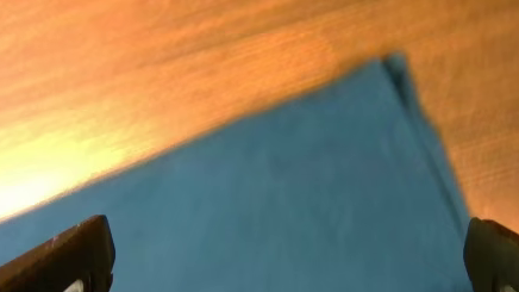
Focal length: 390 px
The camera sees the blue fabric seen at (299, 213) at a depth of 0.254 meters.
